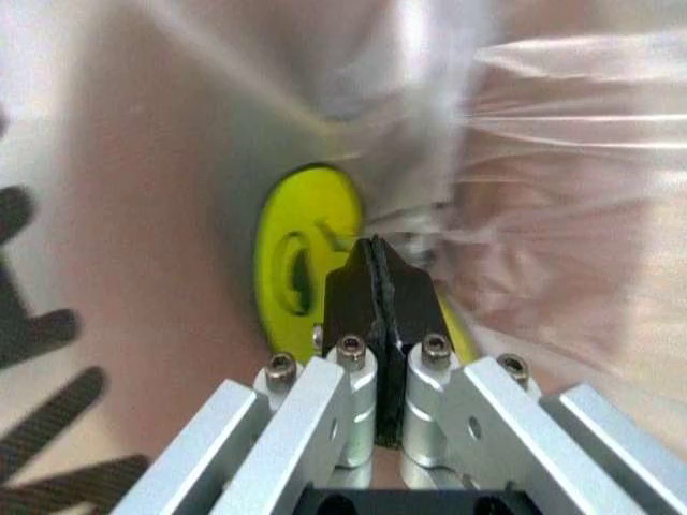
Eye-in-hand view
Operator: which is deeper the point at (300,394) or the point at (409,306)
Robot: That's the point at (409,306).
Operator: What depth does the camera see the point at (365,346) at?
Robot: 9.1 centimeters, roughly.
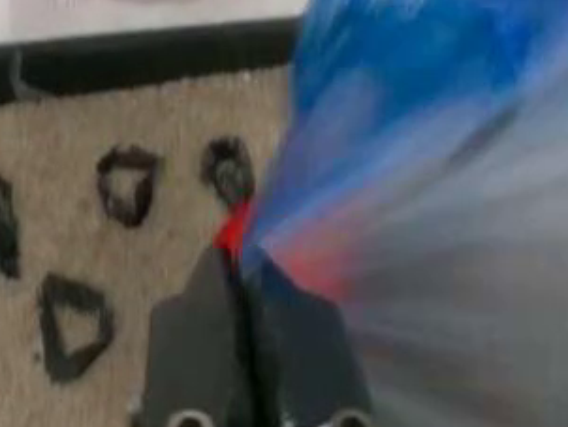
Operator: which is deeper the point at (32,388) or the point at (145,125)
Robot: That's the point at (145,125).
Operator: What depth does the camera see the point at (42,262) at?
Robot: 45.6 centimeters, roughly.
